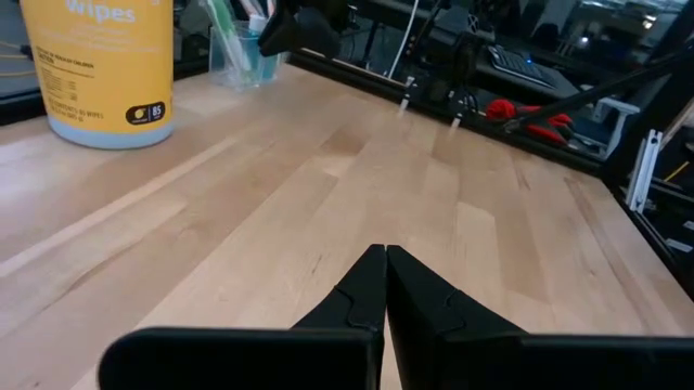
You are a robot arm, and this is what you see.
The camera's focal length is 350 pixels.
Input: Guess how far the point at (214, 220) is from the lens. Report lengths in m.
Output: 0.296 m.
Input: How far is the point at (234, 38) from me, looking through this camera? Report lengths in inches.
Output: 19.7 in.
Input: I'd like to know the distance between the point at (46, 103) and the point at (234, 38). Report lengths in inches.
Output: 10.1 in.
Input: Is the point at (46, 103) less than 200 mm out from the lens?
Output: No.
